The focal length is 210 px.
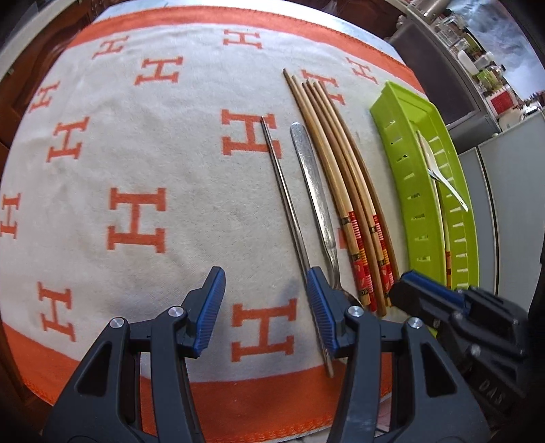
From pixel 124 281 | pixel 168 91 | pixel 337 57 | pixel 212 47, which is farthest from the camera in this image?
pixel 337 57

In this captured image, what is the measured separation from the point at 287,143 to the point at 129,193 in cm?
12.8

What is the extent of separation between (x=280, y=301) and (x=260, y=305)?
0.01 m

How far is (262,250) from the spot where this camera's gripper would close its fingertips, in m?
0.02

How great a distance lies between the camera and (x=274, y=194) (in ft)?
0.50

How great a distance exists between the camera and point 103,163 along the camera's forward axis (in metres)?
0.12

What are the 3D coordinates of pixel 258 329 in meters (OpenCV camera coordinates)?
(-0.006, 0.080, 0.130)

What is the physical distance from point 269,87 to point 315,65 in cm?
8.3

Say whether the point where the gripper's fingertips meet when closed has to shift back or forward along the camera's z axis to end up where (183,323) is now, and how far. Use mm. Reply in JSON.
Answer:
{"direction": "back", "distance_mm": 57}

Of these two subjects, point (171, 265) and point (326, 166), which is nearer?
point (171, 265)

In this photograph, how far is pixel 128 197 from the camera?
0.409 ft

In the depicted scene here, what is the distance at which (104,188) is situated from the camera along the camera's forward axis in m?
0.12

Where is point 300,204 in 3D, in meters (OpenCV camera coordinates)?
(0.026, -0.007, 0.157)

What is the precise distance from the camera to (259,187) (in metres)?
0.15

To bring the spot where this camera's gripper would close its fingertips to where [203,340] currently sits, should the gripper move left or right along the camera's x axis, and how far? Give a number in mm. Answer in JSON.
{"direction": "left", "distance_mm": 26}

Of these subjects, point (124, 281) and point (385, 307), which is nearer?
point (124, 281)

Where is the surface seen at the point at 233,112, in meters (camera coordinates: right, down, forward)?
(-0.028, -0.084, 0.159)

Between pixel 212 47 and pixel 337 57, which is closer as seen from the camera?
pixel 212 47

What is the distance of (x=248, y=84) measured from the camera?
0.17 meters

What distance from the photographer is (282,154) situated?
6.37 inches

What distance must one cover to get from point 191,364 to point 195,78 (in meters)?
0.24

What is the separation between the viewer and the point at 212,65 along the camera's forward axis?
16.5 centimetres

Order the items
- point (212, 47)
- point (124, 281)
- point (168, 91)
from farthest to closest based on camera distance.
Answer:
point (212, 47), point (168, 91), point (124, 281)

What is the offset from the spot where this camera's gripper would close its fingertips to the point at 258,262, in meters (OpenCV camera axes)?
(-0.005, -0.002, 0.009)

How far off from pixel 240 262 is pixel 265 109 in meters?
0.13

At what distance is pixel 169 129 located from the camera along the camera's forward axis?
0.14m

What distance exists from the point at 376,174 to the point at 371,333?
0.539ft
